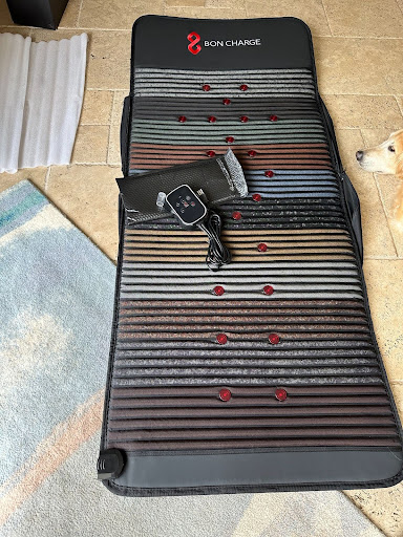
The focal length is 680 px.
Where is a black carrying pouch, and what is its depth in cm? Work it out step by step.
Location: (193, 175)
Edges: (122, 198), (242, 172)
Size in the image = √((242 - 122)² + (198 - 172)²) = 123 px
Real size ≈ 34.0 cm
Depth = focal length × real size / size in the image = 680 × 34.0 / 123 = 188.0 cm
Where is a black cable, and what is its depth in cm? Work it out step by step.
Location: (215, 242)
Edges: (210, 211), (217, 270)
Size in the image = √((217 - 210)² + (270 - 211)²) = 59 px
Real size ≈ 15.7 cm
Depth = focal length × real size / size in the image = 680 × 15.7 / 59 = 180.9 cm
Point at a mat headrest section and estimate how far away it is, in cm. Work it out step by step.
Location: (223, 44)
Edges: (134, 42), (309, 44)
Size in the image = √((309 - 134)² + (44 - 42)²) = 175 px
Real size ≈ 56.5 cm
Depth = focal length × real size / size in the image = 680 × 56.5 / 175 = 219.5 cm
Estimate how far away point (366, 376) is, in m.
1.697
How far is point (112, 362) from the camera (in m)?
1.694
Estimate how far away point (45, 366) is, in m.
1.729
